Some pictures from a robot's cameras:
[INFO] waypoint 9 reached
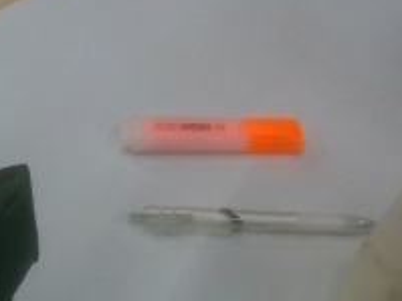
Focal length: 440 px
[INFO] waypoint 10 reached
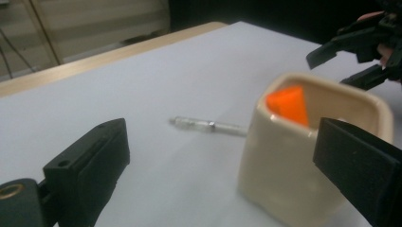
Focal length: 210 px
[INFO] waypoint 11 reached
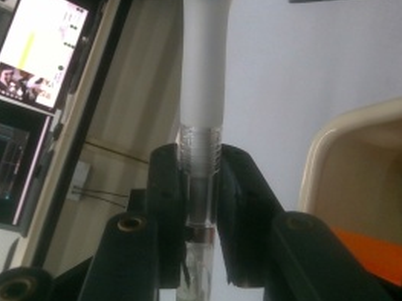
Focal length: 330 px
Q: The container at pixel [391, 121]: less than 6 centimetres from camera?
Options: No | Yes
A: No
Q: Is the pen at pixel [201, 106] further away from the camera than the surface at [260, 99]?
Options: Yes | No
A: No
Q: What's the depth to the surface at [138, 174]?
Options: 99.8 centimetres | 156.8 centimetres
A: 156.8 centimetres
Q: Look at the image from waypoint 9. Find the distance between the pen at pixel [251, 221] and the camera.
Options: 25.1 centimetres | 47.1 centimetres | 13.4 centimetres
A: 25.1 centimetres
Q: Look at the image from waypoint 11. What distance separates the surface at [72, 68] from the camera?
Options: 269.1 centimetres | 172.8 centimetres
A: 172.8 centimetres
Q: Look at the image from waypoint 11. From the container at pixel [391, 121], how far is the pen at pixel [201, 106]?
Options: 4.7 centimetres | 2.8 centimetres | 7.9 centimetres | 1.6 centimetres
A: 7.9 centimetres
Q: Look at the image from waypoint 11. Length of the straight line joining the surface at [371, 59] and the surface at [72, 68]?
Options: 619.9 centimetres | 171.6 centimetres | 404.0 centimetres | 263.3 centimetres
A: 171.6 centimetres
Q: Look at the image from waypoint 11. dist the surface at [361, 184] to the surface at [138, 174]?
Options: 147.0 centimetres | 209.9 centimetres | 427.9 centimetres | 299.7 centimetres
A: 147.0 centimetres
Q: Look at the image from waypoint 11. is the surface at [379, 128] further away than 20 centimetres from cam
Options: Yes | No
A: No
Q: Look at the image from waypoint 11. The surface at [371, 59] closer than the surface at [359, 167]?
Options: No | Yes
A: No
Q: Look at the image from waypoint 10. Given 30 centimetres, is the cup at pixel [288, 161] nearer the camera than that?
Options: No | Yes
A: Yes
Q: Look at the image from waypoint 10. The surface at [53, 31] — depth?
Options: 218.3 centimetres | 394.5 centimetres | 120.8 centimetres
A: 120.8 centimetres
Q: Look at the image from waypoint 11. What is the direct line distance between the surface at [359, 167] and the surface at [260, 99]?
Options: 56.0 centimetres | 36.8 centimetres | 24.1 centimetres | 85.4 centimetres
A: 24.1 centimetres
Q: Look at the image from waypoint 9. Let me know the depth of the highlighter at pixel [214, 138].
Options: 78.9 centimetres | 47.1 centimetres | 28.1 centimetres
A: 28.1 centimetres
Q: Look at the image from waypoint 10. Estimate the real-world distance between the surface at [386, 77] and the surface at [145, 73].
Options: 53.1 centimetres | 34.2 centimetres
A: 34.2 centimetres
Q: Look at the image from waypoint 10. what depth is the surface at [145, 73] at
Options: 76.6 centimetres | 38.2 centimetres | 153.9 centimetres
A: 38.2 centimetres
